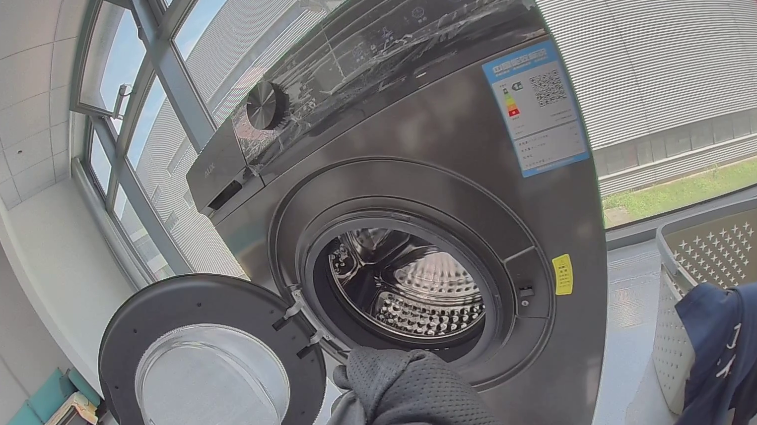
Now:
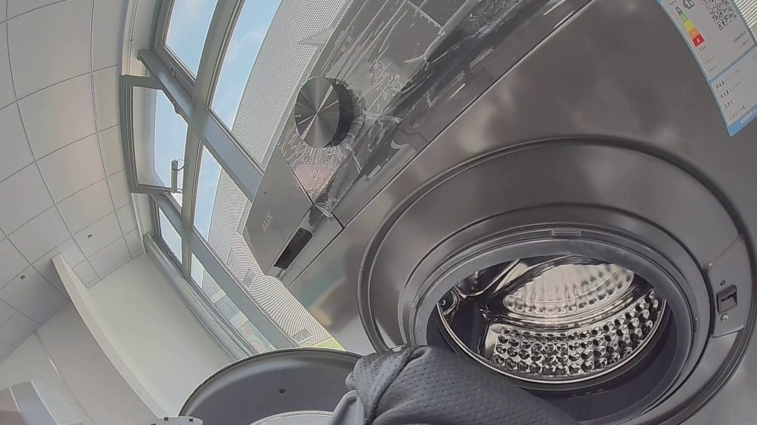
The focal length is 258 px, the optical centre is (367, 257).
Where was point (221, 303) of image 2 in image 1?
[141, 243]
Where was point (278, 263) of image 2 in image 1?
[211, 204]
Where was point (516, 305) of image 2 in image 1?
[403, 279]
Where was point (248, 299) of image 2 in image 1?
[169, 242]
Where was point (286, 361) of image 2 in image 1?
[203, 281]
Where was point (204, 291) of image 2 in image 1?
[124, 227]
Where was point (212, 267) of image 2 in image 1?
[137, 203]
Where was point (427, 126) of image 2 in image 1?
[326, 133]
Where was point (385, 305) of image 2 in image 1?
[287, 250]
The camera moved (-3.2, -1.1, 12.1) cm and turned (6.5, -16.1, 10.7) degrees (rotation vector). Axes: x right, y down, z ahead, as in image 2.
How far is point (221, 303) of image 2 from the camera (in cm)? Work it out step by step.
In image 1: (141, 243)
Lens distortion: too large to triangulate
Estimated depth ≈ 318.9 cm
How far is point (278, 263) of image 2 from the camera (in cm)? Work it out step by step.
In image 1: (211, 204)
Lens distortion: too large to triangulate
Estimated depth ≈ 36.7 cm
